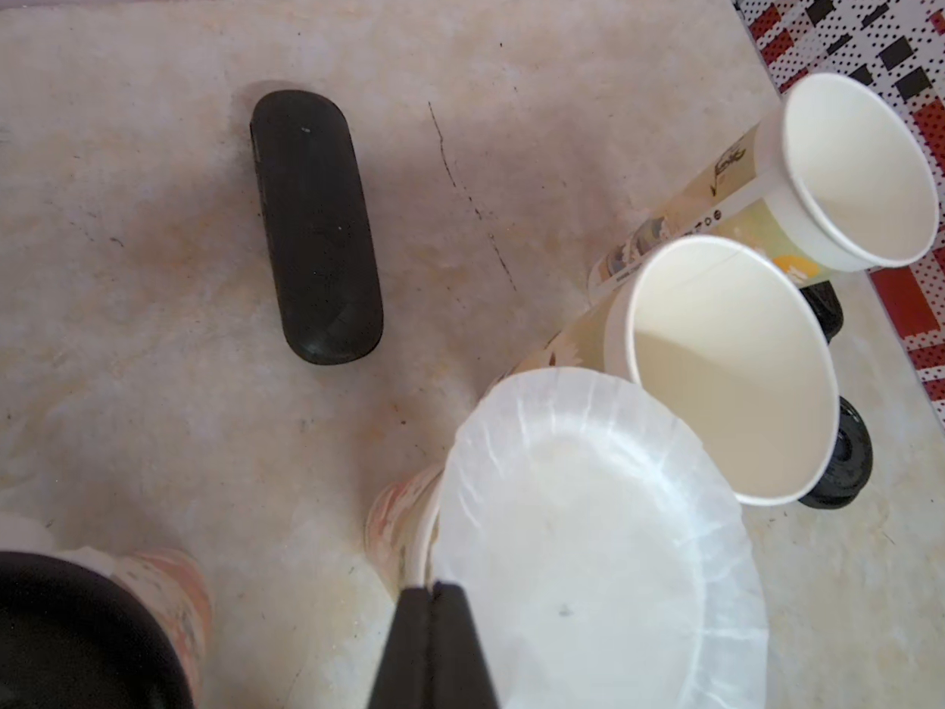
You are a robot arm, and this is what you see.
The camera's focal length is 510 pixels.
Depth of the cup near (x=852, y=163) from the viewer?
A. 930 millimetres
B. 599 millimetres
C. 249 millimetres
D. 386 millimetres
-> C
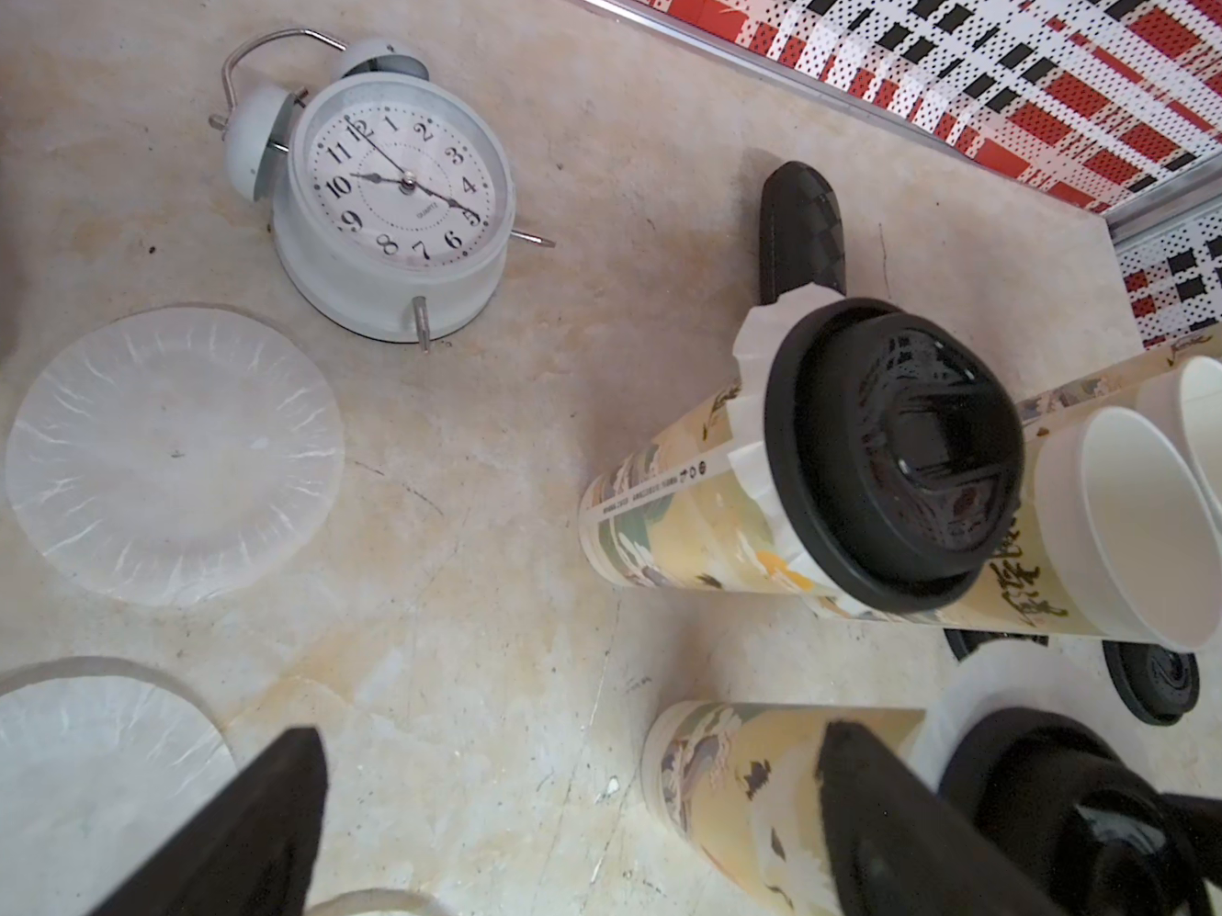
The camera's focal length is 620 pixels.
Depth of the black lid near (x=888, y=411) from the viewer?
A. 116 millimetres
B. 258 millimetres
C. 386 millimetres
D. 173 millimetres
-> D
